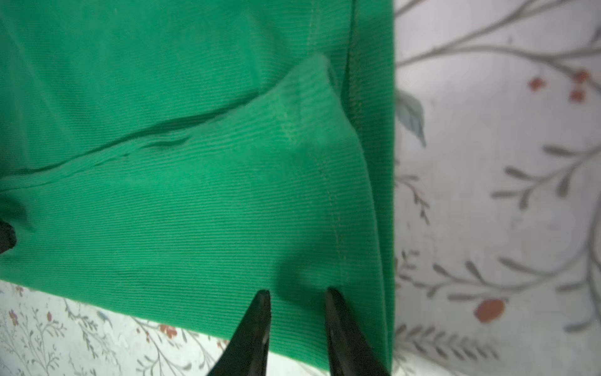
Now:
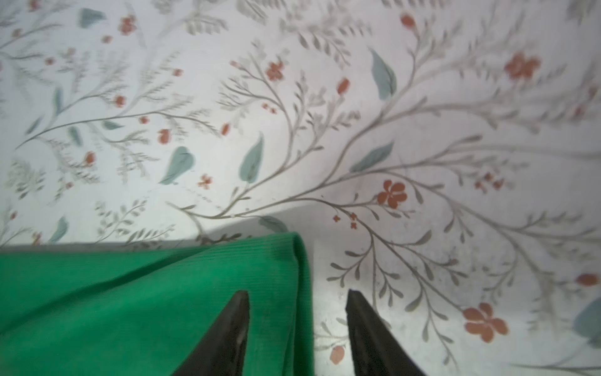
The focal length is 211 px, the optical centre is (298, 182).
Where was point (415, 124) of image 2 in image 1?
out of view
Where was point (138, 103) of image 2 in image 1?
out of view
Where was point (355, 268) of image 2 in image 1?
[558, 178]
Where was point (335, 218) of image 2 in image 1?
[533, 83]
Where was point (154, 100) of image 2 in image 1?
out of view
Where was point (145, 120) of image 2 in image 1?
out of view
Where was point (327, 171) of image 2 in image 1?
out of view
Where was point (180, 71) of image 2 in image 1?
out of view
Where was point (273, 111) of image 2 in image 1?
out of view
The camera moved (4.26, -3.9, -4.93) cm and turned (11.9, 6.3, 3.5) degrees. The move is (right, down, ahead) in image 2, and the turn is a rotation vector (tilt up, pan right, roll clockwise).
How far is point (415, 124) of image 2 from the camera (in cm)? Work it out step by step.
Same point in image 1: out of view, so can't triangulate
Estimated depth ≈ 12.1 cm
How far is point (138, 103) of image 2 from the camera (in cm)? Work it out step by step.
Same point in image 1: out of view, so can't triangulate
Estimated depth ≈ 16.9 cm
